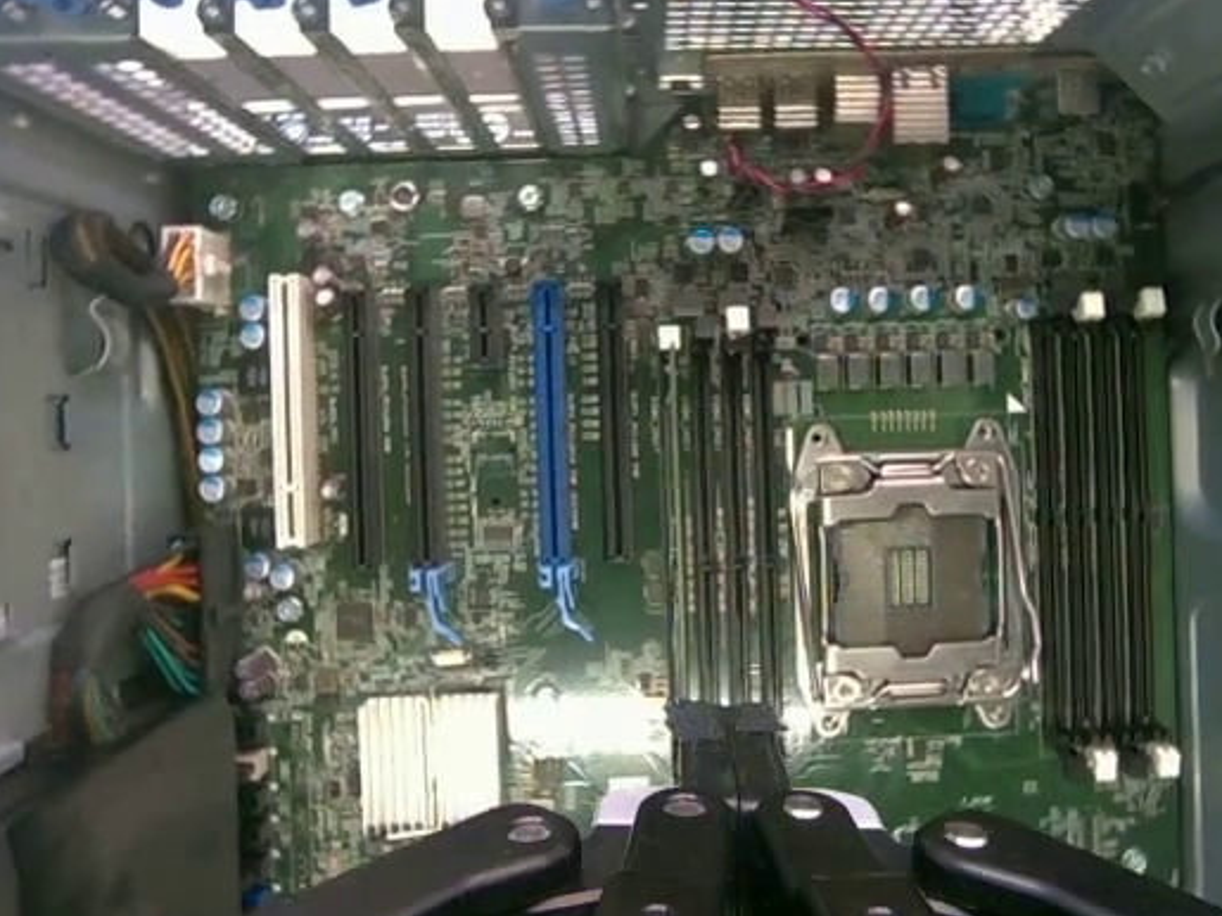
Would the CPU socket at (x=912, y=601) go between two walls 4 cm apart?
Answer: no
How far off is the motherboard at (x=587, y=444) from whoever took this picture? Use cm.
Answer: 31.0 cm
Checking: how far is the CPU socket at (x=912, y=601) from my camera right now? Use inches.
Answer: 12.2 in
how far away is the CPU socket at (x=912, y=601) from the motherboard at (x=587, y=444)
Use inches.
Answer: 4.7 in
